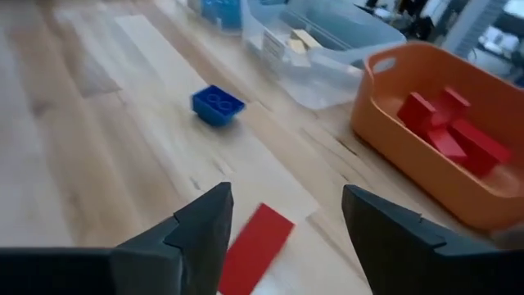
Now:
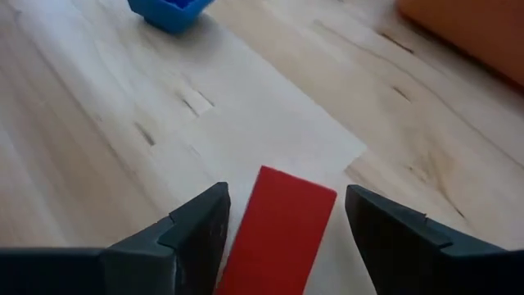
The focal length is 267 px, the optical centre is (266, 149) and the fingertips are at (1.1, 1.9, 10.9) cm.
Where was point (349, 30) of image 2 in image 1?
[320, 137]
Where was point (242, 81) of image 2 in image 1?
[253, 159]
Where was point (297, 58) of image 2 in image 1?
[287, 150]
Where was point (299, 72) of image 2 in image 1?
[287, 158]
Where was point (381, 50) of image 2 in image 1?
[338, 151]
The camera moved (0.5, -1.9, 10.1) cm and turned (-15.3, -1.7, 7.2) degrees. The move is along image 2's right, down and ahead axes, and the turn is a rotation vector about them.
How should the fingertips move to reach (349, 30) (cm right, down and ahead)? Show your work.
Match in image 1: (320, 137)
Lens distortion: small
With the camera's turn undone = (320, 137) rotated by (15.3, 1.7, -7.2) degrees = (325, 55)
Shift in y = 55 - 30 = 25 px
Pixels from centre = 55 - 149 = -94 px
Depth = (focal length * move down - pixels from centre * move ahead) / shift = (267 * (-1.9) - (-94) * 10.1) / 25 = (-507.3 - (-949.4)) / 25 = 442.1 / 25 = 17.7 cm
Right of the camera = (x - centre x) * depth / focal length = (349 - 266) * 17.7 / 267 = 5.5 cm
Down from the camera = (y - centre y) * depth / focal length = (30 - 149) * 17.7 / 267 = -7.9 cm
From the fingertips = (right, down, depth) - fingertips = (5.5, -7.9, 17.7) - (1.1, 1.9, 10.9) = (4.4, -9.8, 6.8) cm
Between the fingers? no
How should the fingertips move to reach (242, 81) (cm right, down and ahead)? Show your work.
Match in image 1: (253, 159)
Lens distortion: small, but the parallax is too slight for a reliable depth
Depth by eye: about 15.4 cm
Right of the camera = (x - centre x) * depth / focal length = (242 - 266) * 15.4 / 267 = -1.4 cm
Down from the camera = (y - centre y) * depth / focal length = (81 - 149) * 15.4 / 267 = -3.9 cm
From the fingertips = (right, down, depth) - fingertips = (-1.4, -3.9, 15.4) - (1.1, 1.9, 10.9) = (-2.5, -5.8, 4.5) cm
Between the fingers? no
